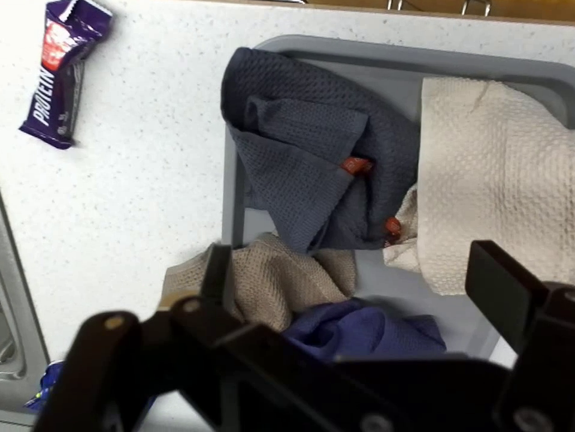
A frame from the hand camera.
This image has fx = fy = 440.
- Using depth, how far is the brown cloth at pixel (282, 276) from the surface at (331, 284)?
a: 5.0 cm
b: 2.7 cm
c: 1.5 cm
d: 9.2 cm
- a: 5.0 cm
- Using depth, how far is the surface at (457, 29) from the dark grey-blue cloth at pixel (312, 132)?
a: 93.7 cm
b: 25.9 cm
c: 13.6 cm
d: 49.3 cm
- c: 13.6 cm
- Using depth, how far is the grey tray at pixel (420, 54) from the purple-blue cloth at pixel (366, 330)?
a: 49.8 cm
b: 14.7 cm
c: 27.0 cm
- c: 27.0 cm
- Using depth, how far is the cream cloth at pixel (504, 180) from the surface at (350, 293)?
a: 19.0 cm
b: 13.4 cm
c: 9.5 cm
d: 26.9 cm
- a: 19.0 cm
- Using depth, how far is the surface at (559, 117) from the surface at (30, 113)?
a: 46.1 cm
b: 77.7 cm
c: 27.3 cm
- a: 46.1 cm
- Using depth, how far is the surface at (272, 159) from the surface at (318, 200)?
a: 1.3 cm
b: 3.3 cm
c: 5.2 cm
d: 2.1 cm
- c: 5.2 cm
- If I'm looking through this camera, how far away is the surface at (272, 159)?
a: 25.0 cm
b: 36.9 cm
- b: 36.9 cm
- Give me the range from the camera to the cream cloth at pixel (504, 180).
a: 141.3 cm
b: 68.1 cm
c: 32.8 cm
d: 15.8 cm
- c: 32.8 cm
